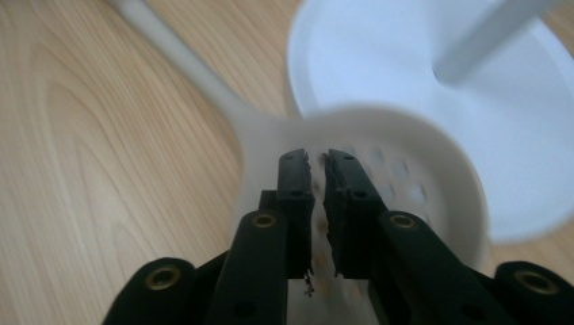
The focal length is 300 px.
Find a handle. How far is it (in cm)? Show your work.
Location: (214, 87)
Opposite edges: (174, 66), (192, 48)
Size in pixels = √((192 - 174)² + (66 - 48)²) = 25 px
Physical size ≈ 1.5 cm
Distance from the camera = focal length · physical size / size in pixels = 300 · 1.5 / 25 = 18.0 cm
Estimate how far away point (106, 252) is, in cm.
13.5
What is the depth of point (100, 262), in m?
0.133
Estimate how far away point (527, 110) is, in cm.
19.3
